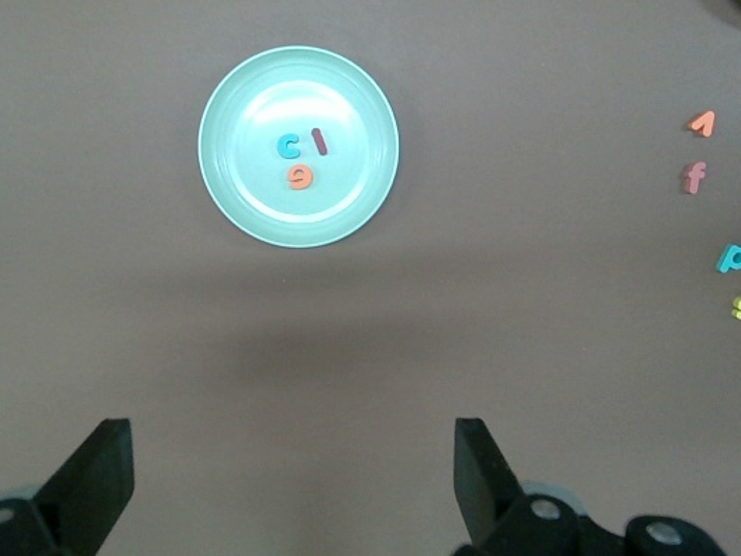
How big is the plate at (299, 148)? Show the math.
Physical size ≈ 19.6 cm
Edges: (298, 47), (298, 247)
Apparent size = 247 - 47 = 200 px
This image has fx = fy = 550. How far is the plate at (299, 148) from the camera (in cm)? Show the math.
Depth = focal length × physical size / apparent size = 550 × 19.6 / 200 = 53.9 cm
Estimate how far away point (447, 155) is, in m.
0.564
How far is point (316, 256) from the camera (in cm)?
57.3
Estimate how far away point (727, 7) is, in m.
0.549
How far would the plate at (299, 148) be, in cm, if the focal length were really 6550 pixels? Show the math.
Depth = focal length × physical size / apparent size = 6550 × 19.6 / 200 = 641.9 cm
